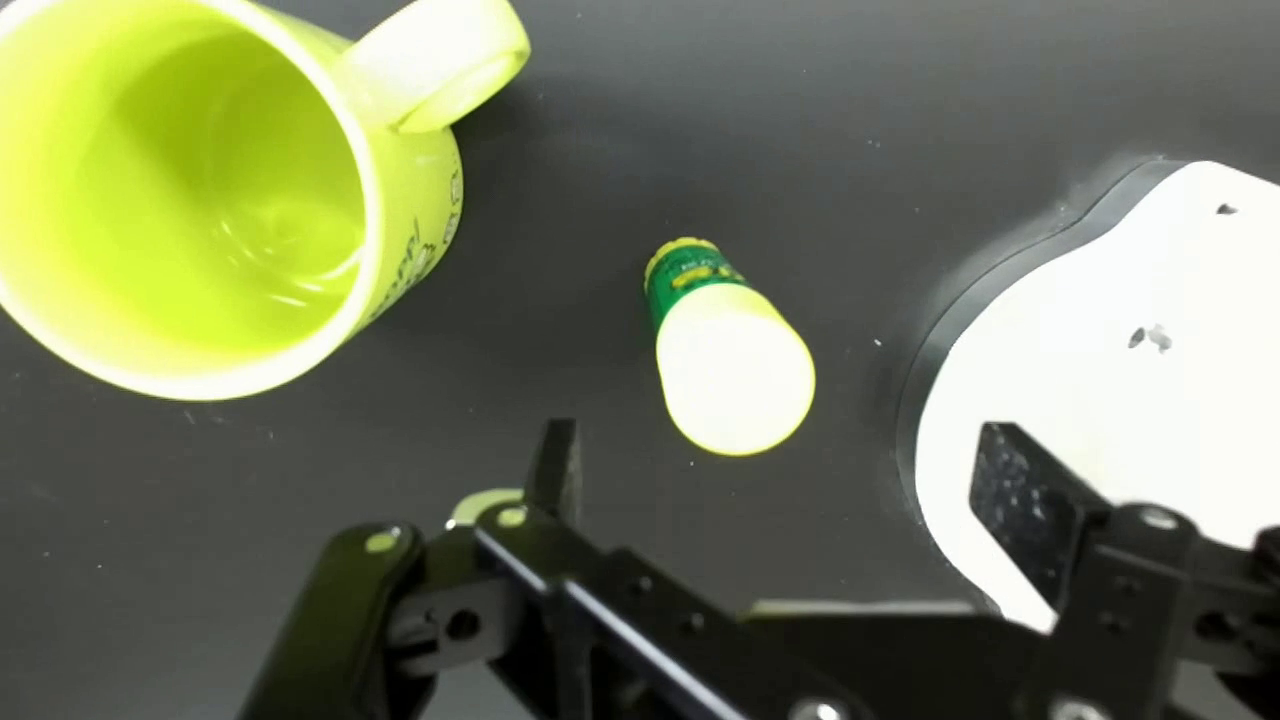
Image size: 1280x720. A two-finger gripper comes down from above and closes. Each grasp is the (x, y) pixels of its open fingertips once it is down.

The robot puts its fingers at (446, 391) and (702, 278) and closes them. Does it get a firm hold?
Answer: No

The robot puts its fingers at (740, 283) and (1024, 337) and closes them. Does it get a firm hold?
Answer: No

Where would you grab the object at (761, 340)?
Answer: [[621, 392], [816, 291]]

